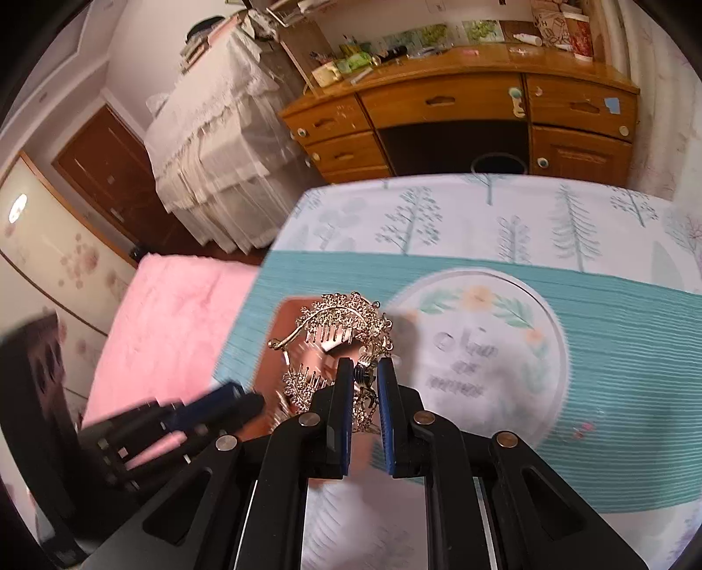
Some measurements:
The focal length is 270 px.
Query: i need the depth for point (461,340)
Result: 24.0cm
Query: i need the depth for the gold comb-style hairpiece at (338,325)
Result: 14.1cm
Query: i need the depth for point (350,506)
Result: 19.8cm
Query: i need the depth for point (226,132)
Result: 87.5cm
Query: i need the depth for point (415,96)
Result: 59.8cm
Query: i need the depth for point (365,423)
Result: 12.2cm
